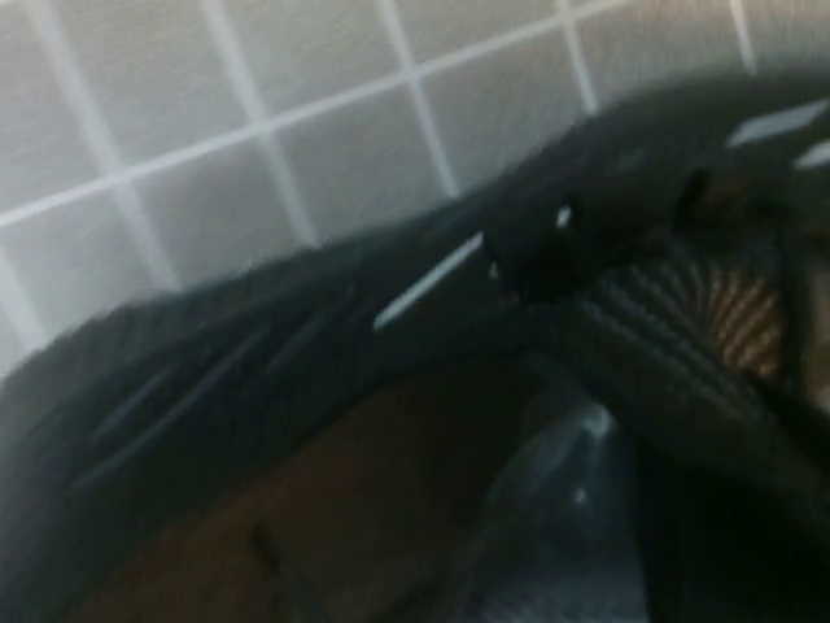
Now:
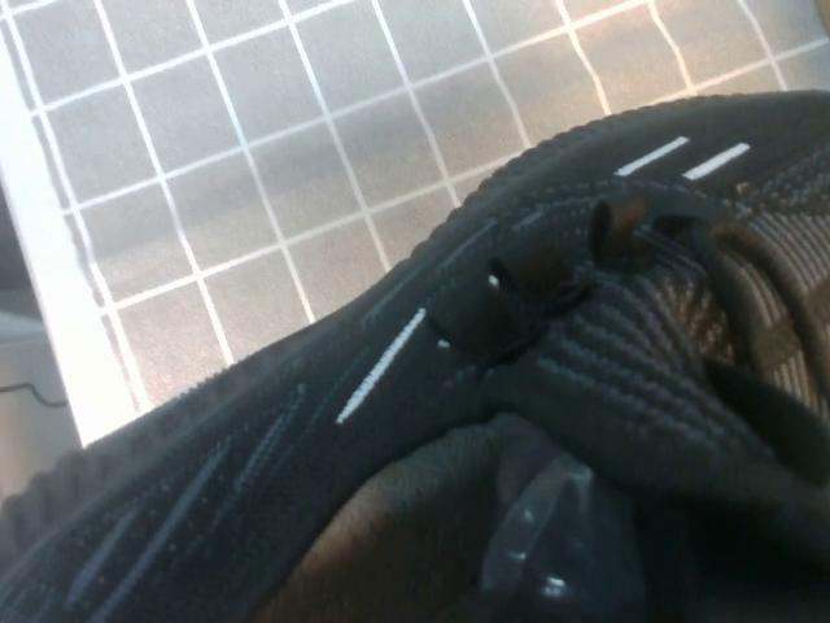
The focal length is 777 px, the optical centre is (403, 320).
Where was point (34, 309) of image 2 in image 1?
out of view
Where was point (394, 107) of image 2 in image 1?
out of view
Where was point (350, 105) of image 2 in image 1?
out of view
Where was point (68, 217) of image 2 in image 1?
out of view
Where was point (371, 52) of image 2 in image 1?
out of view
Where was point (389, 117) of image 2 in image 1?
out of view
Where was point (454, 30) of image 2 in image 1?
out of view
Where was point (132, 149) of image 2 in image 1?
out of view
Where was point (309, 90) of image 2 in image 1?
out of view
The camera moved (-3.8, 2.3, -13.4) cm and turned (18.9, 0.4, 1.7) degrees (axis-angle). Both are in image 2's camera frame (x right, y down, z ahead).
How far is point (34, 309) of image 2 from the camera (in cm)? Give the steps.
Match in image 1: out of view, so can't triangulate
Depth ≈ 33.9 cm
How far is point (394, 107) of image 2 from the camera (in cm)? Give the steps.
Match in image 1: out of view, so can't triangulate
Depth ≈ 35.3 cm
